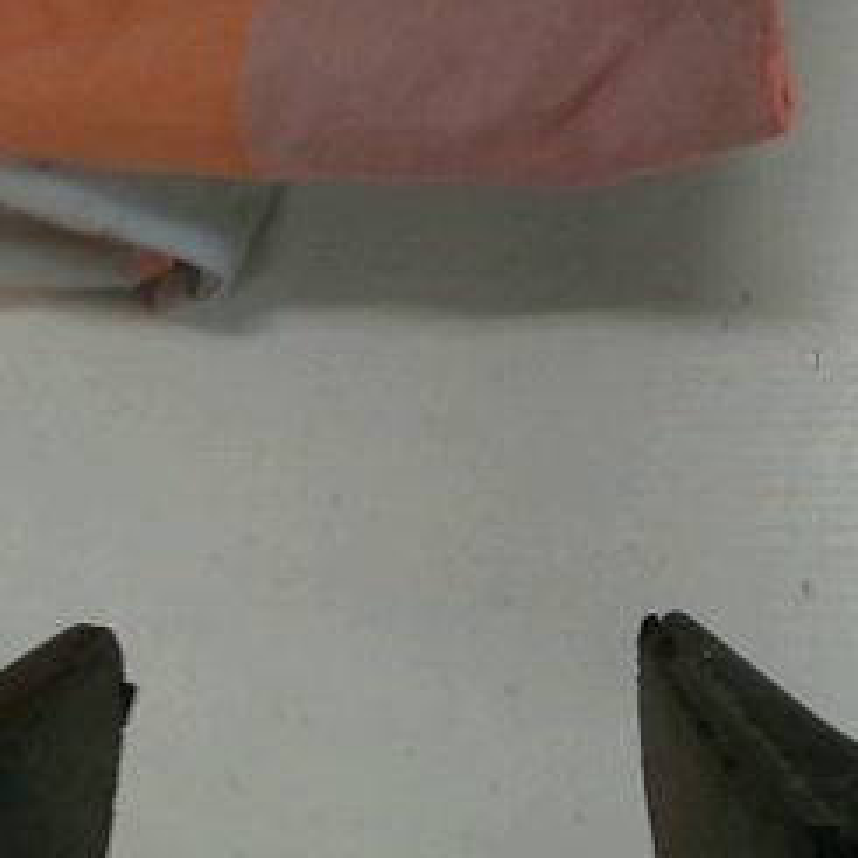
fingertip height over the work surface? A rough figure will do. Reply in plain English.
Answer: The drop is 5 in.
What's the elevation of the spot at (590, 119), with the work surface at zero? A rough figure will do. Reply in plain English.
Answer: It's 2 in up.
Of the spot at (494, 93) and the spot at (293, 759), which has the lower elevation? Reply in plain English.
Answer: It's the spot at (293, 759).
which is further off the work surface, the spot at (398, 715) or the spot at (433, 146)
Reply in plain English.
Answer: It's the spot at (433, 146).
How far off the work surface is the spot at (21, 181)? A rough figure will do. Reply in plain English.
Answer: It's 2 in up.
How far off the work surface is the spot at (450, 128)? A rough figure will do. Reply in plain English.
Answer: It's 2 in up.
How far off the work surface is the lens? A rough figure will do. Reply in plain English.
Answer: The camera is at 10 in.
